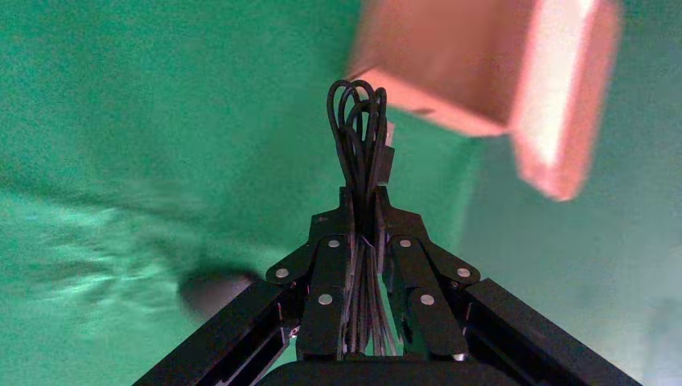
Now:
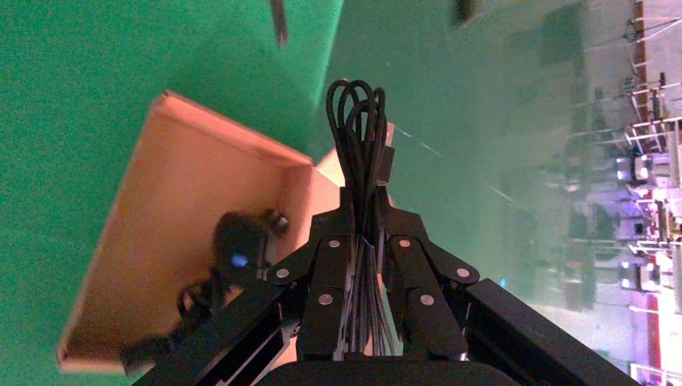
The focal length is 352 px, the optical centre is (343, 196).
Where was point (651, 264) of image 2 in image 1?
out of view
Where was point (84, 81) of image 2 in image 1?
out of view
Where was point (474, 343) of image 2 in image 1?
on the gripper
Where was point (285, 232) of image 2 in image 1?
[530, 5]
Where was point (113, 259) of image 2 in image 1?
[383, 17]
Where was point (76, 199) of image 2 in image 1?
out of view
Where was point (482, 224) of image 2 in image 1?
out of view
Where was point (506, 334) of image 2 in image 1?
on the gripper
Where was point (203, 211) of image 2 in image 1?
out of view
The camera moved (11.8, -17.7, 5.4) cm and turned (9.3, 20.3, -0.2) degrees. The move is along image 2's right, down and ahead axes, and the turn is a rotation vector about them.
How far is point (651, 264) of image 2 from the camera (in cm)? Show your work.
Same point in image 1: out of view, so can't triangulate
Estimated depth ≈ 378.0 cm
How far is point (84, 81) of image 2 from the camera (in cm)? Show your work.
Same point in image 1: out of view, so can't triangulate
Estimated depth ≈ 31.2 cm
